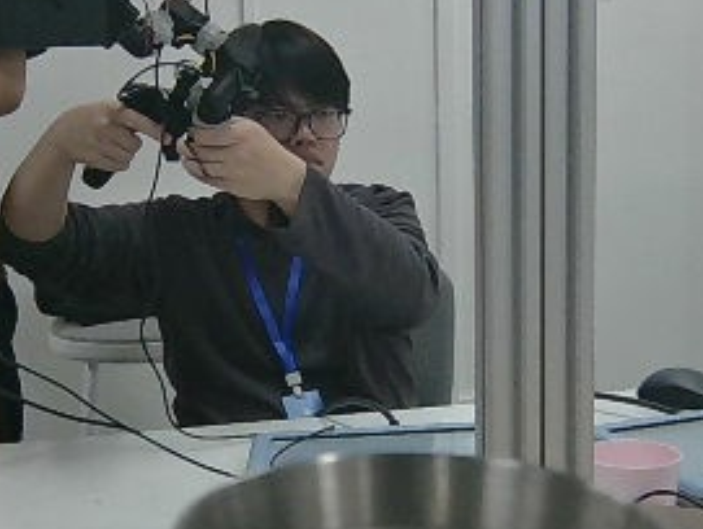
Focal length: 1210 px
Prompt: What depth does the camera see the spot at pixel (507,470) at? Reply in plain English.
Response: About 233 mm.

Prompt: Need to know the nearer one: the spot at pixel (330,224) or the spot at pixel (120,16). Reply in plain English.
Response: the spot at pixel (120,16)

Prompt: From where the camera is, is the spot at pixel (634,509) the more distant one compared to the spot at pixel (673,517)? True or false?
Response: false

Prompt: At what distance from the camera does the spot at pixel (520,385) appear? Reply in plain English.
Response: Close to 671 mm.

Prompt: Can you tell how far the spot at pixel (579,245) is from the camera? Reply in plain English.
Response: 670 mm.

